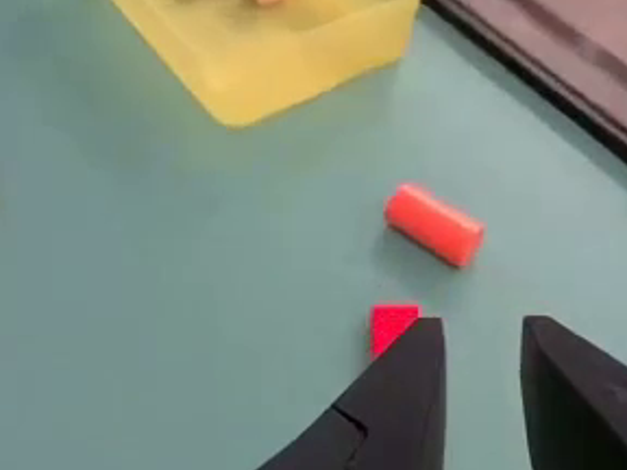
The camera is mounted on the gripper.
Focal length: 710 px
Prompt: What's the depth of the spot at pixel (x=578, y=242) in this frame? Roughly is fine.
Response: 46cm

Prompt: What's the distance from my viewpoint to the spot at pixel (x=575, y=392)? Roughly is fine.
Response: 8cm

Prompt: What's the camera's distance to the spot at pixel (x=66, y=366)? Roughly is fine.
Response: 42cm

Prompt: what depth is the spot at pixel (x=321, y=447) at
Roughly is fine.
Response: 7cm

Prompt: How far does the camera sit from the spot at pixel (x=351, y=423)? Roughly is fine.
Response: 7cm

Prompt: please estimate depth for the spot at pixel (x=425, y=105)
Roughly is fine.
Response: 55cm

